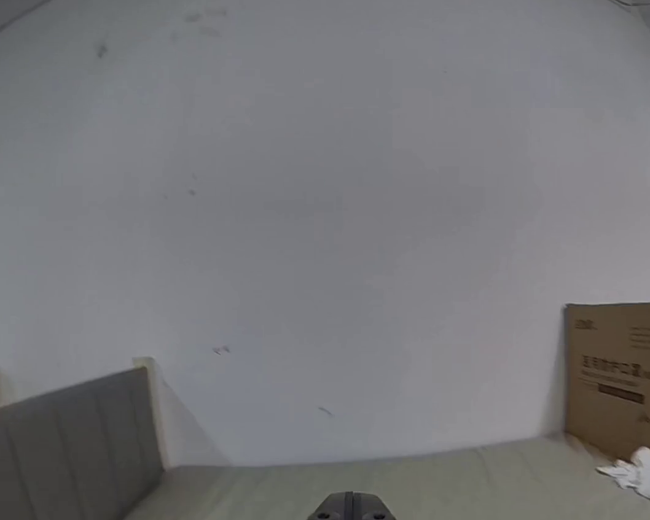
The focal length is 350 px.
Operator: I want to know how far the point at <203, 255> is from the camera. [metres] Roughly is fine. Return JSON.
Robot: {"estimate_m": 1.14}
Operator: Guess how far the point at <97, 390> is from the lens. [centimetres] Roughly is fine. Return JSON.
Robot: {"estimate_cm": 73}
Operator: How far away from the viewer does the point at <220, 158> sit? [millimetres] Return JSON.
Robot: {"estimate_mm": 1200}
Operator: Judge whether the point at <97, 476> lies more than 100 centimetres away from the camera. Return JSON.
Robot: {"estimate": false}
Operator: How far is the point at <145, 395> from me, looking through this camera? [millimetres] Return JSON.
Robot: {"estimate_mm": 969}
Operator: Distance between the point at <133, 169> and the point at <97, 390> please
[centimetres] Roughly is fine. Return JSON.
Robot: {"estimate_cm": 83}
